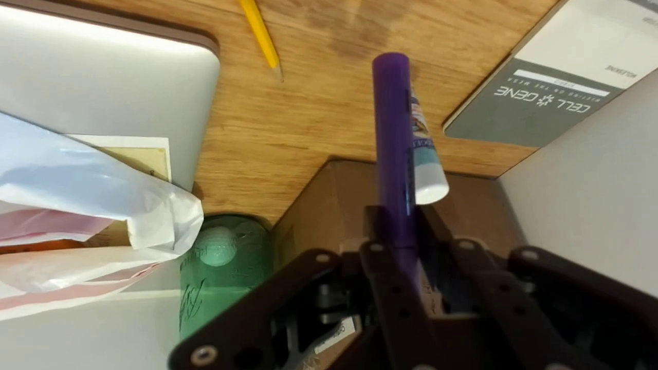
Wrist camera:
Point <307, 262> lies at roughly 12 centimeters from the camera.
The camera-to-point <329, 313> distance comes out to 12 centimeters.
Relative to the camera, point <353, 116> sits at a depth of 29 centimeters.
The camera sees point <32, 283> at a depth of 28 centimeters.
